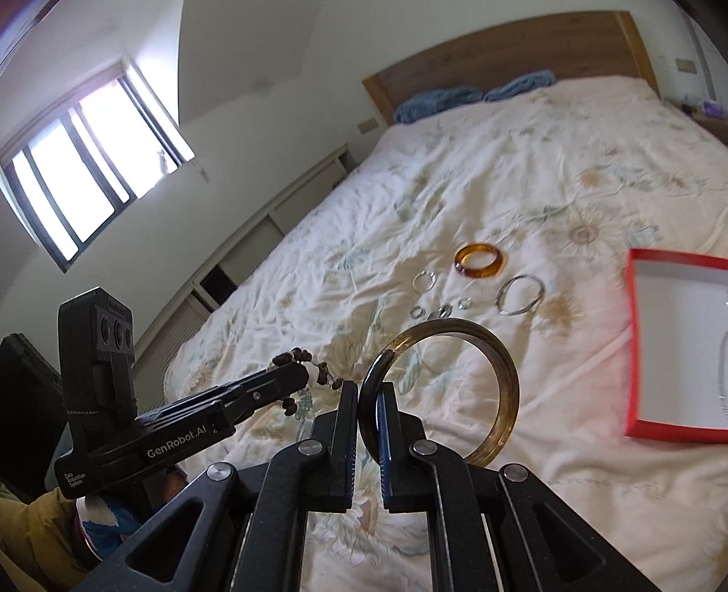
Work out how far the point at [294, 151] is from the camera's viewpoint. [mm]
1822mm
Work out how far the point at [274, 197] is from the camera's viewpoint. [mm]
1726mm
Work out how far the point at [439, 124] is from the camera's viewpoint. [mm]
1256mm
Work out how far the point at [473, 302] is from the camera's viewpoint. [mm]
380mm
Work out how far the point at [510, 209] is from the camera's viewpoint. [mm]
483mm
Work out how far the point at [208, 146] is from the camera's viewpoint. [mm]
1357mm
